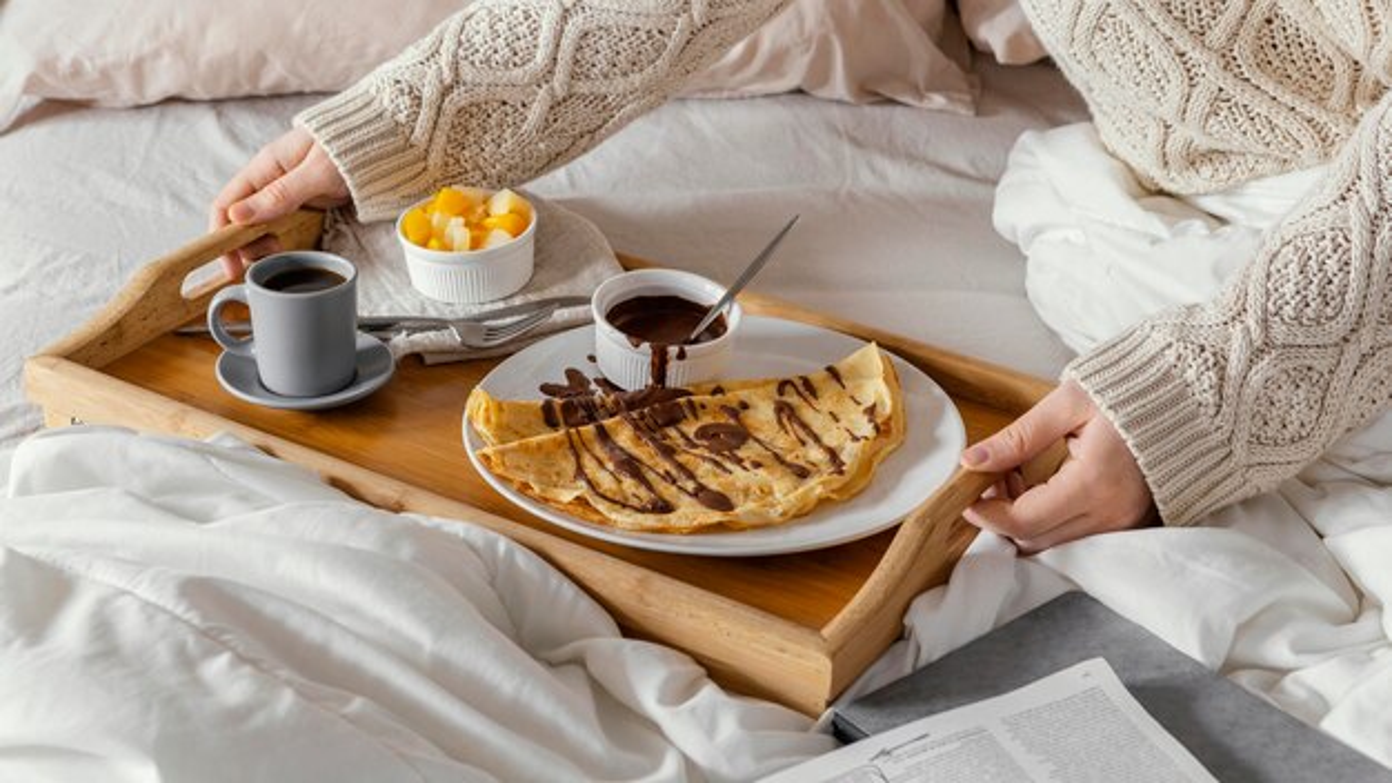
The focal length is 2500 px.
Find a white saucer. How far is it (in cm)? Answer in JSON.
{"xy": [356, 390], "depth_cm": 140.0}
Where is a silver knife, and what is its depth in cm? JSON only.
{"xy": [423, 319], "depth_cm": 146.1}
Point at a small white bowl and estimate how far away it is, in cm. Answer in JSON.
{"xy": [639, 357], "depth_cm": 138.4}
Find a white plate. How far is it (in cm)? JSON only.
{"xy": [759, 363], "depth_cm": 144.4}
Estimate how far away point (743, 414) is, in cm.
136.0
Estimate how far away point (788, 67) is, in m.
1.891
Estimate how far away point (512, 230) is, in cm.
149.2
